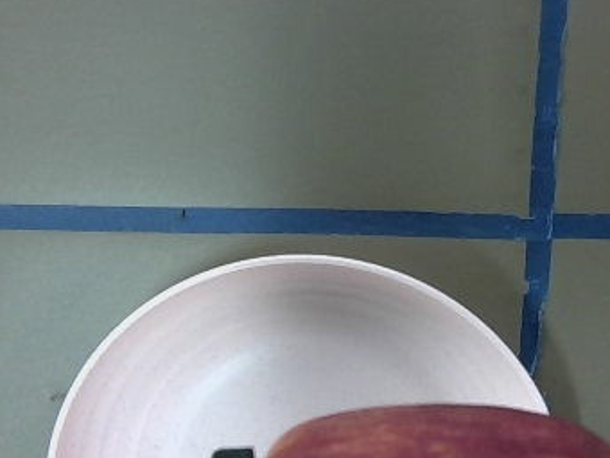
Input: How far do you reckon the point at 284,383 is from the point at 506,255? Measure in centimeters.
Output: 10.0 cm.
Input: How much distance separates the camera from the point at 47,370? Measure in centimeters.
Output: 34.1 cm.
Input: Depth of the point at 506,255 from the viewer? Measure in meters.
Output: 0.317 m.
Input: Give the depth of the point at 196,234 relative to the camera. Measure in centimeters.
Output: 32.9 cm.
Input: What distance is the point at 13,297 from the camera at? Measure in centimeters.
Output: 33.9 cm.
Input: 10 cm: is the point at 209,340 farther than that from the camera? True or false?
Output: True.
